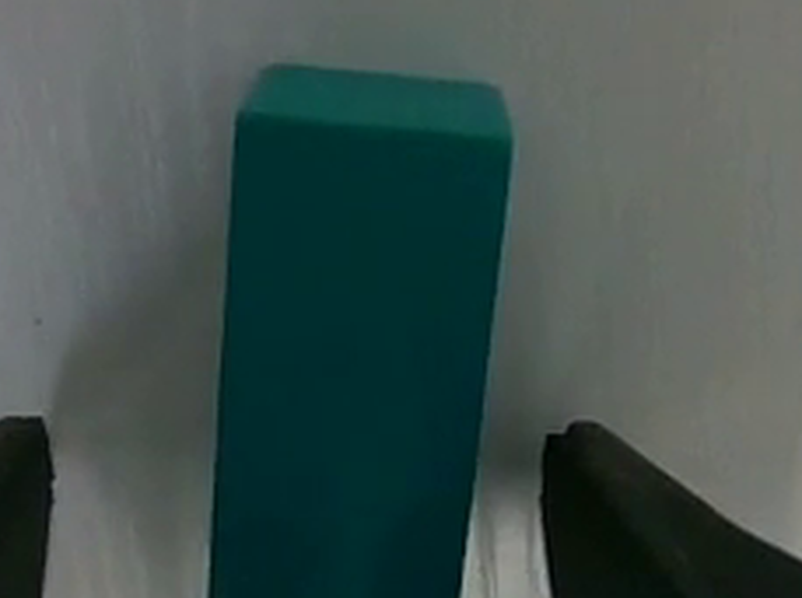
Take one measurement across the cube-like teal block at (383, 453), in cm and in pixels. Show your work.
Actual span ≈ 2.4 cm
Endpoints: (218, 437), (473, 463)
Apparent span = √((473 − 218)² + (463 − 437)²) = 256 px
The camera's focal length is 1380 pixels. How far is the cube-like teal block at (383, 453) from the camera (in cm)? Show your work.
Distance = focal length × actual span ÷ apparent span = 1380 × 2.4 ÷ 256 = 12.9 cm
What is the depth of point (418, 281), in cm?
12.6
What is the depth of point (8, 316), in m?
0.15
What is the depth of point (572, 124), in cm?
14.3
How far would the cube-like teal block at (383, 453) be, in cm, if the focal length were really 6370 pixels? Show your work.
Distance = focal length × actual span ÷ apparent span = 6370 × 2.4 ÷ 256 = 59.7 cm
